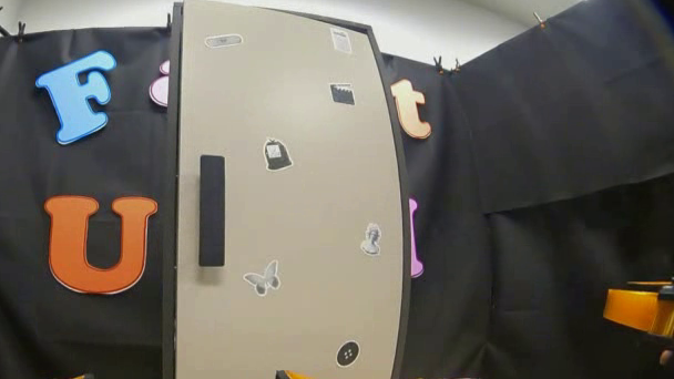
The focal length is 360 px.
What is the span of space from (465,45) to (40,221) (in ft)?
7.470

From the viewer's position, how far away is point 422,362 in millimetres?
1037

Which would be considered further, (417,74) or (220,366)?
(417,74)

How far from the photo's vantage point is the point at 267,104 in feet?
1.573

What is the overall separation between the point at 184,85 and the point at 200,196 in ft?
0.569

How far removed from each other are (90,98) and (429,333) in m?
1.329

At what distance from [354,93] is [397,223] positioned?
0.244 m

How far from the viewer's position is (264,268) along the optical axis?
16.78 inches

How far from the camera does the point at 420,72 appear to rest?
1.316 meters

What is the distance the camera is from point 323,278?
1.547 feet

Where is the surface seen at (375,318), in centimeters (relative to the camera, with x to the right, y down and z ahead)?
(7.1, 21.5, 51.1)

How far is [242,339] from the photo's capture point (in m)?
0.392

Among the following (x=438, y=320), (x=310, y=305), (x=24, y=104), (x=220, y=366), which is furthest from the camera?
(x=438, y=320)

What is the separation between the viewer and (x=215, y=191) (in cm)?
40.5

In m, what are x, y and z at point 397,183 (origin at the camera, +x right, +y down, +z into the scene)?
(0.102, -0.012, 0.585)

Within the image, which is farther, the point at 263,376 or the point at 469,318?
the point at 469,318

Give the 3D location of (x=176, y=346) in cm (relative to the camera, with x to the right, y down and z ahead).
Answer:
(-17.5, 21.1, 34.5)

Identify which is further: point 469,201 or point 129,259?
point 469,201

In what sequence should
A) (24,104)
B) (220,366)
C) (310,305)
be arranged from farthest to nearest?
(24,104)
(310,305)
(220,366)

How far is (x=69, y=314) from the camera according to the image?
2.089 feet

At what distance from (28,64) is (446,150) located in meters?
1.416

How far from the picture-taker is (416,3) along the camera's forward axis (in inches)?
73.82

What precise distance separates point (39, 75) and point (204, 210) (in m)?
0.897
